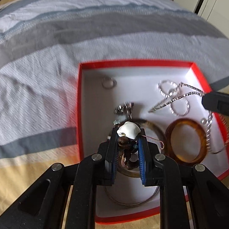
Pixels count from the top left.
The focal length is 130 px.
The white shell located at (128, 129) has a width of 17mm.
